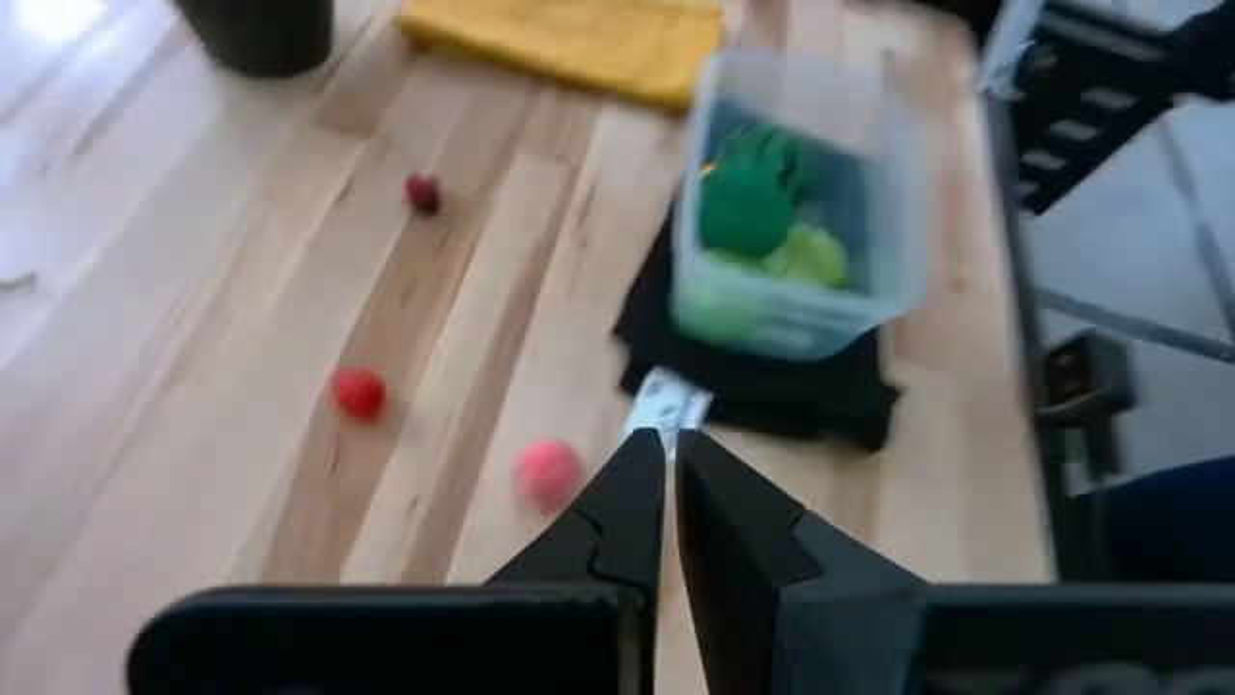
To move the red berry seen at [357, 387] away from the middle of the image, do I slide it left or right?
=> left
If you tore the picture into two strips with a vertical tear separating the white tag seen at [670, 402] from the red berry seen at [357, 387], which strip would the red berry seen at [357, 387] be on, the left or right strip?
=> left
